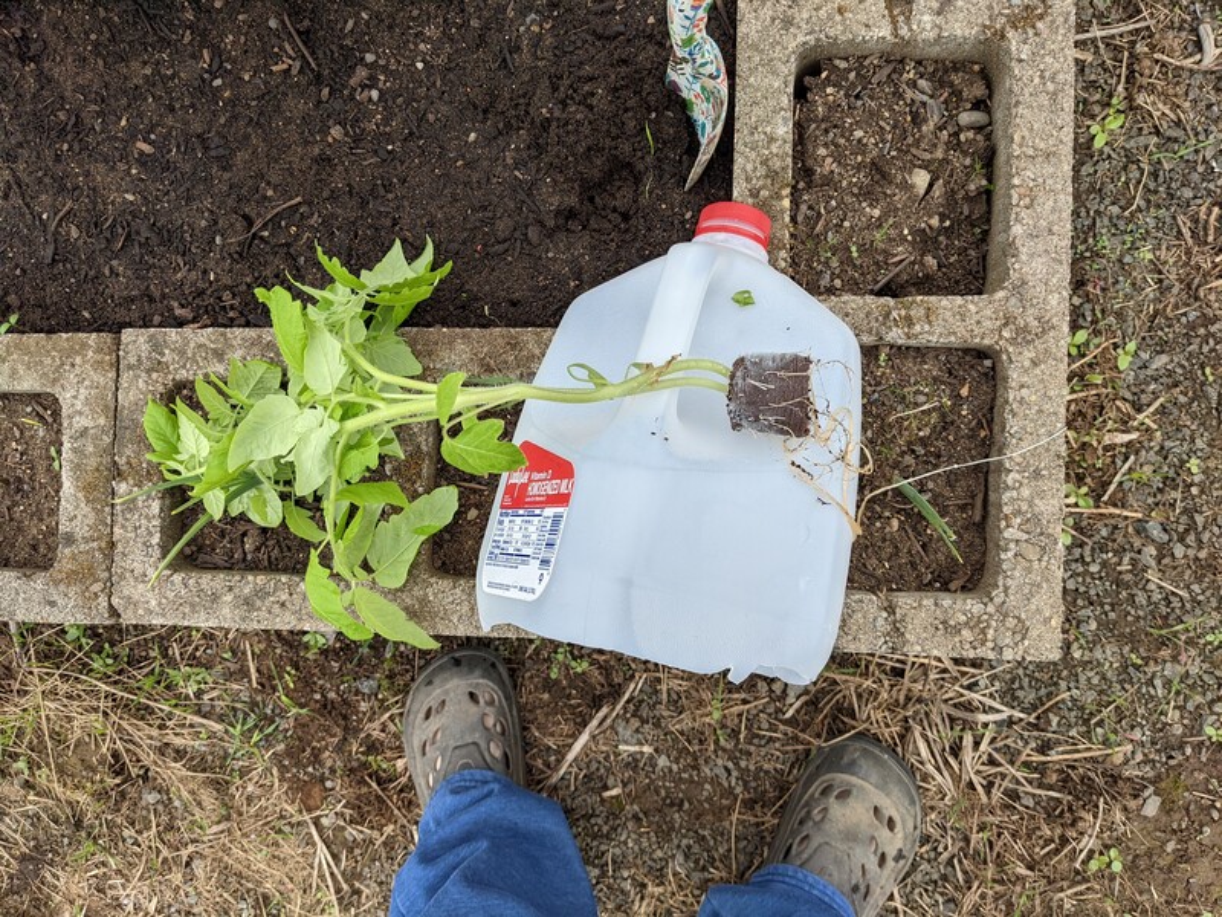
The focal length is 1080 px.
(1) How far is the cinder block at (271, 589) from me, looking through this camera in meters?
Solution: 0.696
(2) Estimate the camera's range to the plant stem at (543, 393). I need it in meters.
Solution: 0.524
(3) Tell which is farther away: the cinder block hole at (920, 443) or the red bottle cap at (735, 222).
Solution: cinder block hole
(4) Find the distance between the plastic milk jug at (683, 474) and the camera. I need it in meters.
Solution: 0.586
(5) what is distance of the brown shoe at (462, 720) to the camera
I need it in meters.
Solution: 0.769
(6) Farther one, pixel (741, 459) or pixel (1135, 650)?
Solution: pixel (1135, 650)
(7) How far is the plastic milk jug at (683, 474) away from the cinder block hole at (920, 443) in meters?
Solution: 0.174
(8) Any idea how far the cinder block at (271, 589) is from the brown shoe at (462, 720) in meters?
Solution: 0.169
